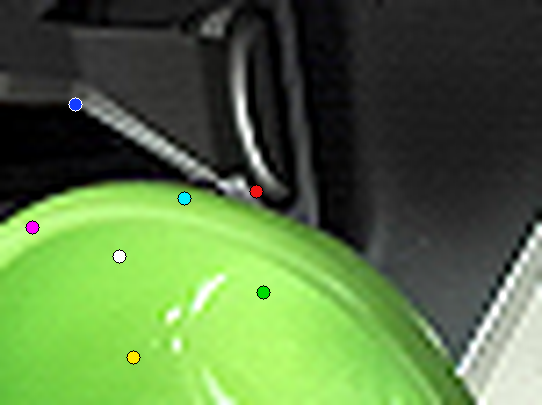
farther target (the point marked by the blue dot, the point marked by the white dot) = point marked by the blue dot
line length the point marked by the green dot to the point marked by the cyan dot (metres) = 0.04
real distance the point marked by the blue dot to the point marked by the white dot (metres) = 0.16
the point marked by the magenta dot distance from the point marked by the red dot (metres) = 0.23
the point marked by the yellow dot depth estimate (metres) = 0.17
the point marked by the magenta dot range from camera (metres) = 0.15
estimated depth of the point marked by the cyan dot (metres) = 0.14
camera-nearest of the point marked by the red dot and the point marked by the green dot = point marked by the green dot
